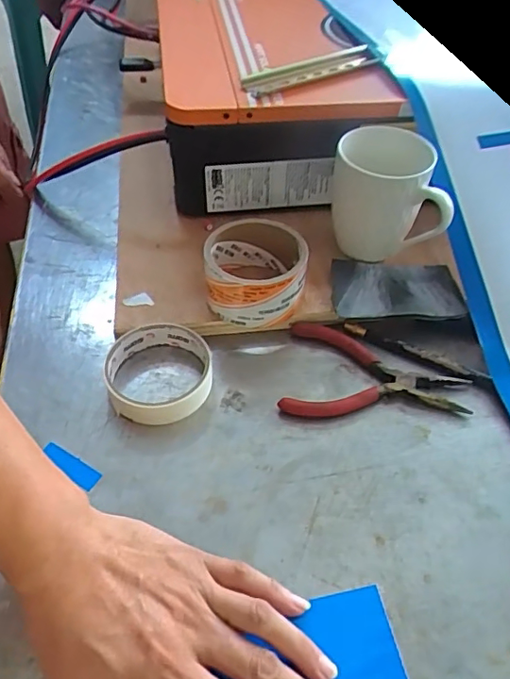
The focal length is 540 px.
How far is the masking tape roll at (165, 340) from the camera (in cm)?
43.3
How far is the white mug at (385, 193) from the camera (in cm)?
48.6
